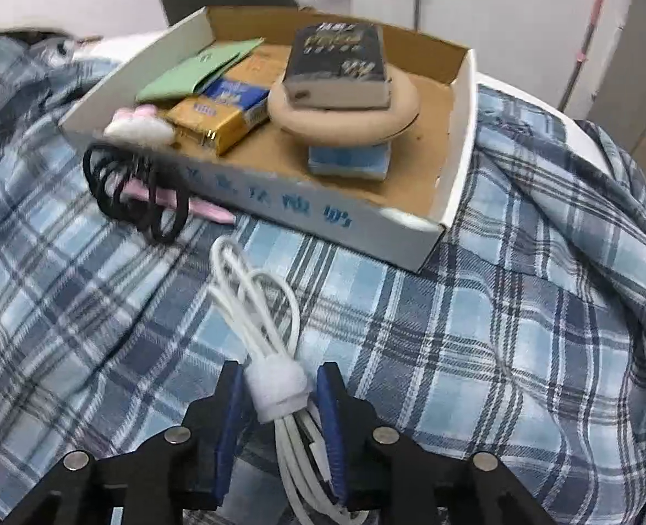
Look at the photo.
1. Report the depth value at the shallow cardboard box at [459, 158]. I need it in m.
0.144 m
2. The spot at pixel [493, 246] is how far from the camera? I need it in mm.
170 mm
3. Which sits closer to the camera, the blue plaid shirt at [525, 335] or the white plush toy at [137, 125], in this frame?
the blue plaid shirt
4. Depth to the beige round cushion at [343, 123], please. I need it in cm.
15.2 cm
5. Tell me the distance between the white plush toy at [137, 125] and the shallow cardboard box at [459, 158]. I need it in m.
0.177 m
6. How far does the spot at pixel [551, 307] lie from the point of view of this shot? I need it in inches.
5.9 in
